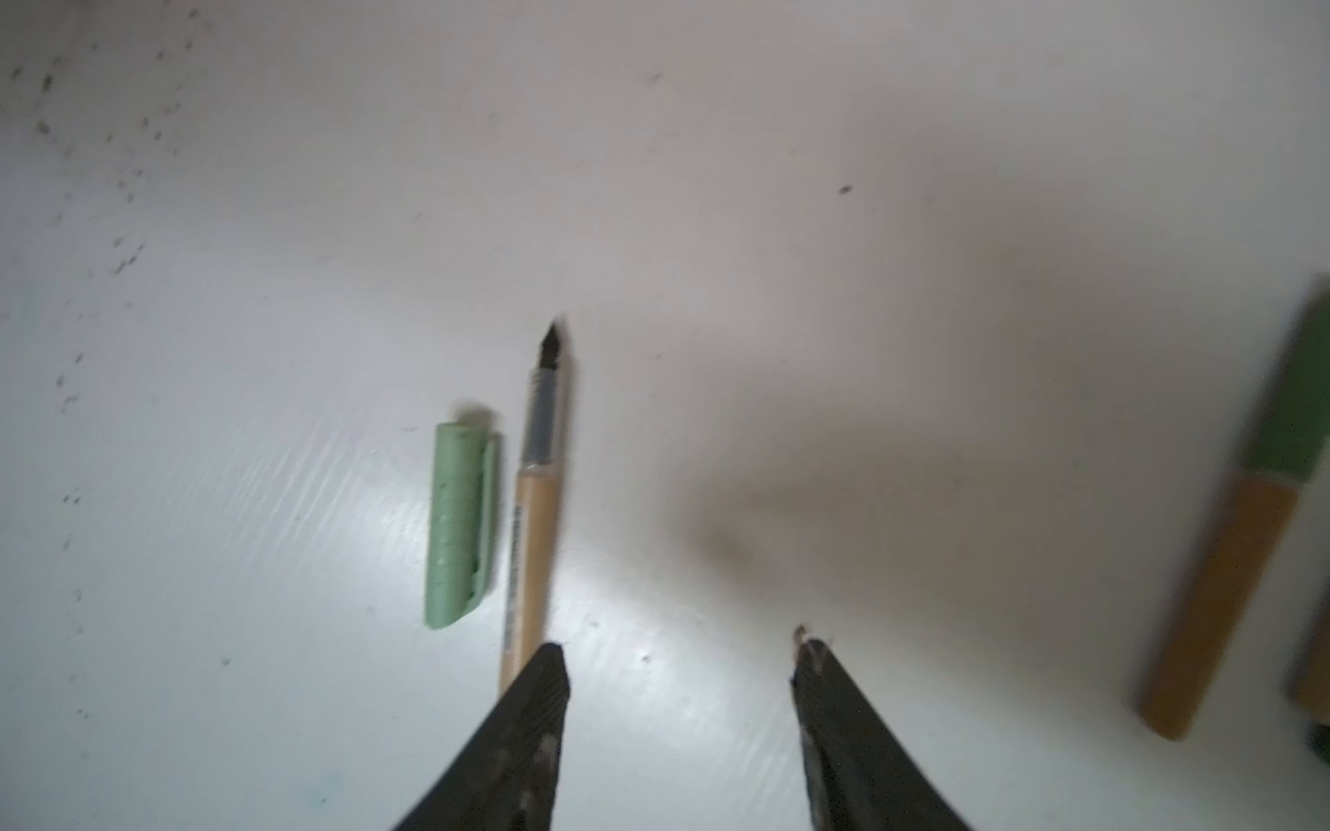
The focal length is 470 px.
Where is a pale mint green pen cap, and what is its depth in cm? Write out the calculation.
Position in the image: (464, 442)
Edges: (454, 621), (468, 424)
Span in pixels = sqrt((468 - 454)^2 + (621 - 424)^2) = 197 px
True span ≈ 5.7 cm
Distance = focal length * true span / span in pixels = 470 * 5.7 / 197 = 13.6 cm
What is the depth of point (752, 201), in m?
0.15
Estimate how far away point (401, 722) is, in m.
0.15
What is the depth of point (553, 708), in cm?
8.4
